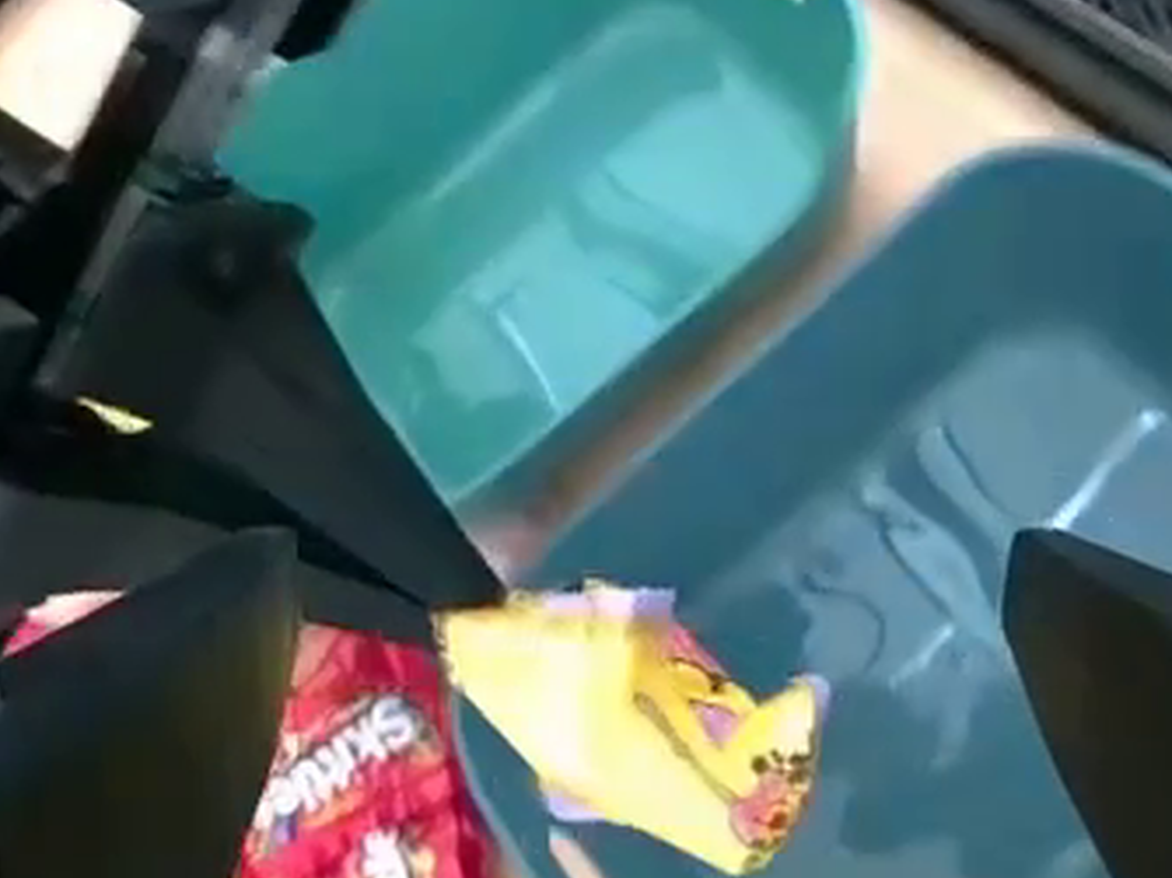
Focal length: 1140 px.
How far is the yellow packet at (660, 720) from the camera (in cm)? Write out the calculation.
Real size ≈ 5.9 cm
Edge pixels: (443, 649), (812, 770)
Size in the image = √((812 − 443)² + (770 − 649)²) = 388 px
Distance = focal length × real size ÷ size in the image = 1140 × 5.9 ÷ 388 = 17.3 cm
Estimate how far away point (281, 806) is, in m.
0.333
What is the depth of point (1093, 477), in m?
0.296
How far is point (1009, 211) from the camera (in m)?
0.269
